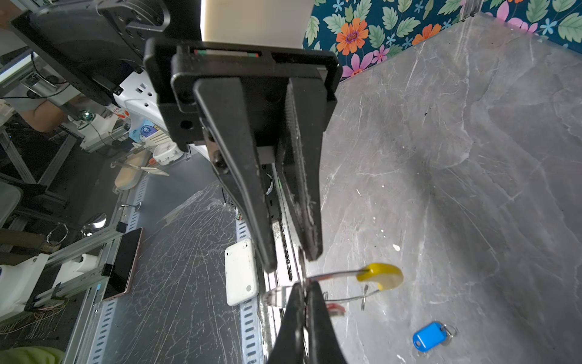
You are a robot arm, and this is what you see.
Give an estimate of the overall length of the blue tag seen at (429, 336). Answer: 50 mm
